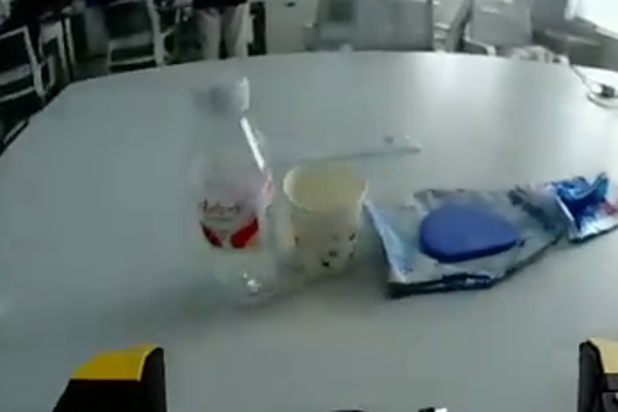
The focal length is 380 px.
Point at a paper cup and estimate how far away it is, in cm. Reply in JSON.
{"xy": [326, 195], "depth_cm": 31.6}
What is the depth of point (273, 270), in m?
0.293
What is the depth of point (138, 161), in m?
0.464
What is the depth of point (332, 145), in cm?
53.1
